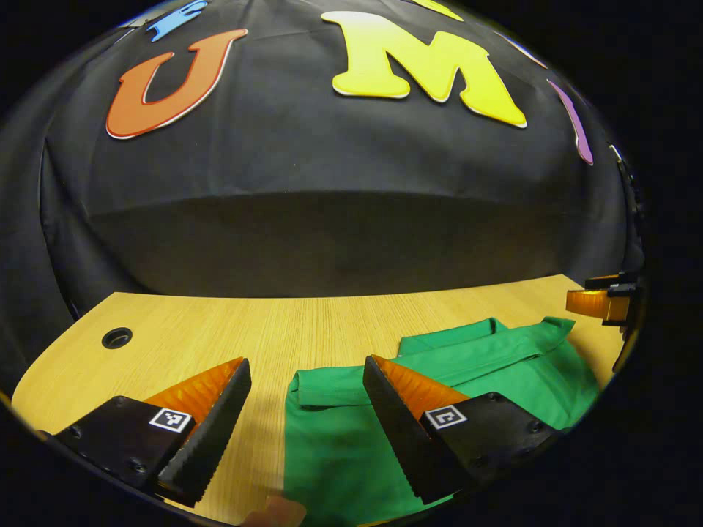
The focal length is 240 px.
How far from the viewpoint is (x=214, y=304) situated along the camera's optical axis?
0.305 meters

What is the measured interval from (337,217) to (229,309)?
0.210 m

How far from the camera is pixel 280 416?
142 millimetres

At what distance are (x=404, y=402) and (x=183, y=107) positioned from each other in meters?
0.434

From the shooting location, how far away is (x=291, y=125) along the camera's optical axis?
9.34 inches

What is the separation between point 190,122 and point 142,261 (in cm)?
26.9

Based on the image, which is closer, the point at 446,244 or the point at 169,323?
the point at 169,323

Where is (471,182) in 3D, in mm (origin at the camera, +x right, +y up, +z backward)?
(176, 129, -286)

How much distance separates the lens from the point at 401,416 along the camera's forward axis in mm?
82

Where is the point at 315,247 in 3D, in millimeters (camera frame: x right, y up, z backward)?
(-46, 25, -303)

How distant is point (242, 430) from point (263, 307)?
0.683 feet

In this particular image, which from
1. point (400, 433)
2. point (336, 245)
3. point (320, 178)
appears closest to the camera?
point (400, 433)

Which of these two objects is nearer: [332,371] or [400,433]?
[400,433]

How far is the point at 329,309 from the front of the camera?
0.316 m

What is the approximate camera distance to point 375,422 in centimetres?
14.2

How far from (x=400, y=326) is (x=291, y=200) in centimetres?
22.2

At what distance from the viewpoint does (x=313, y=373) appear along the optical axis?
0.190 m

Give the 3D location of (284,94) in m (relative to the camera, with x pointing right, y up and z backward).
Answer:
(-0.072, 0.253, -0.220)

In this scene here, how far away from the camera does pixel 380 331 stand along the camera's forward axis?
0.889 feet

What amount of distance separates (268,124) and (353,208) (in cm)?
16.6

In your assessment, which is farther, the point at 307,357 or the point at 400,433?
the point at 307,357

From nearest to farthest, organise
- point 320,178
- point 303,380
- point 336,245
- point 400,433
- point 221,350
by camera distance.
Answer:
point 400,433, point 303,380, point 221,350, point 320,178, point 336,245

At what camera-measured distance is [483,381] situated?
17.3 centimetres
